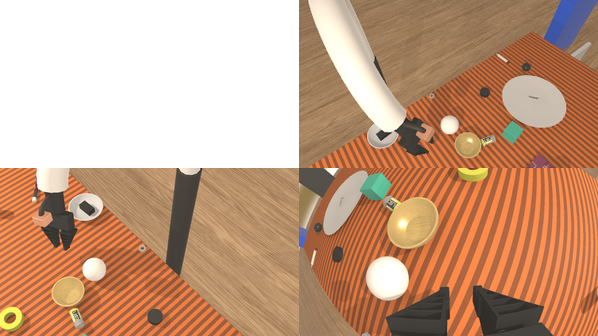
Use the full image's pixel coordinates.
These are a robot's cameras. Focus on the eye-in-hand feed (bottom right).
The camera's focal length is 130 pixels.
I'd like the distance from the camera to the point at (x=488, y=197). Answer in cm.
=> 20.7
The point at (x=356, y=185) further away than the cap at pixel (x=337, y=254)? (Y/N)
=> Y
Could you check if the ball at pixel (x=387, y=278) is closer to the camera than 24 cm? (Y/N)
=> Y
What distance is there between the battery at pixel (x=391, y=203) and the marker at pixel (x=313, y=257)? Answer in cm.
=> 42.1
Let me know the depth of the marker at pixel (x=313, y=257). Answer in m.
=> 0.281
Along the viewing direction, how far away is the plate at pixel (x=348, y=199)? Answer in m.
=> 0.292
